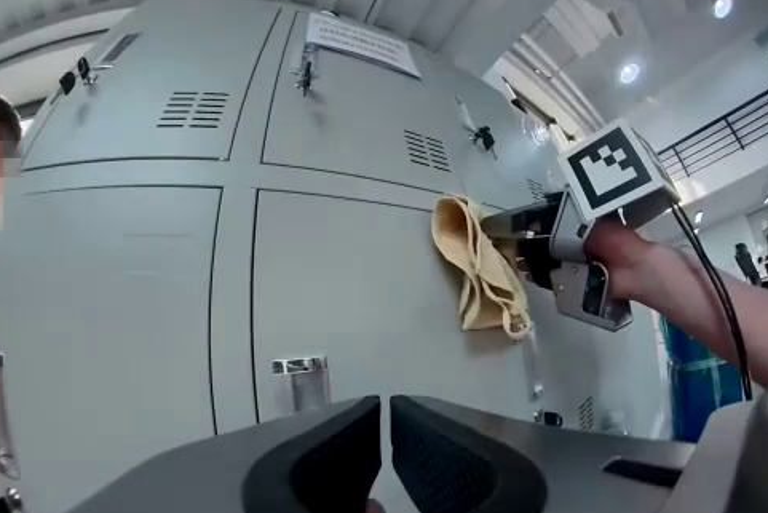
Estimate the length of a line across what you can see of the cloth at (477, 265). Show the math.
Real span ≈ 15.7 cm
Opposite edges: (454, 195), (499, 329)
Apparent span = sqrt((499 - 454)^2 + (329 - 195)^2) = 141 px
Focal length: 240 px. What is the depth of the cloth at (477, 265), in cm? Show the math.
Depth = focal length * real span / apparent span = 240 * 15.7 / 141 = 26.7 cm
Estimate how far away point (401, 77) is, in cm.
34.0
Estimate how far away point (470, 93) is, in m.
0.442
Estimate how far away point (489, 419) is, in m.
0.076
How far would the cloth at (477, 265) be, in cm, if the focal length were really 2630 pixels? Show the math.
Depth = focal length * real span / apparent span = 2630 * 15.7 / 141 = 292.8 cm
